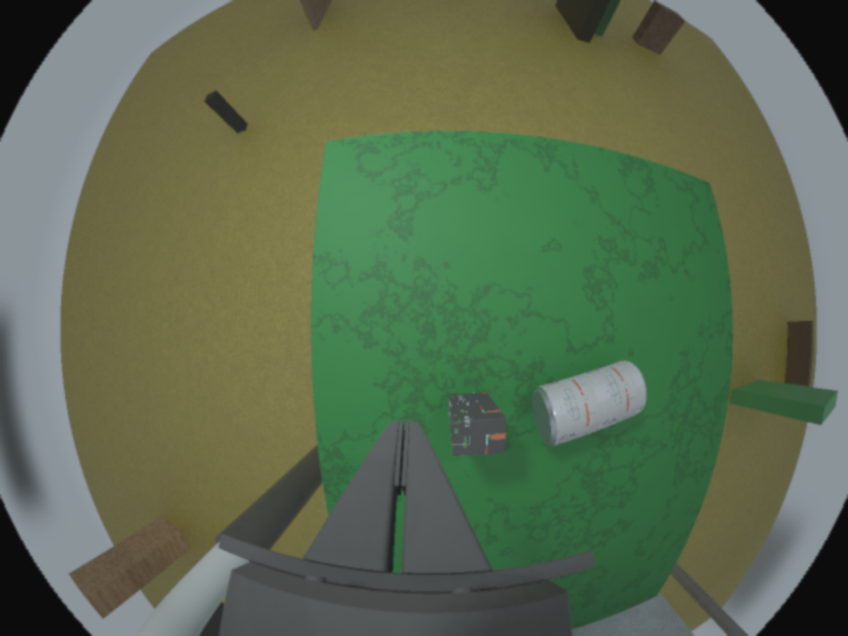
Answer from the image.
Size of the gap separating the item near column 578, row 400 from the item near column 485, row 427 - 4.9 cm
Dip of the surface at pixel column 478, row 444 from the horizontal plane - 0°
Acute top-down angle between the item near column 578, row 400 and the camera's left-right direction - 12°
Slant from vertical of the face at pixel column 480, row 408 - 0°
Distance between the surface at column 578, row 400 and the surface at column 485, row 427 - 10.6 cm
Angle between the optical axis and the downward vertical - 3°
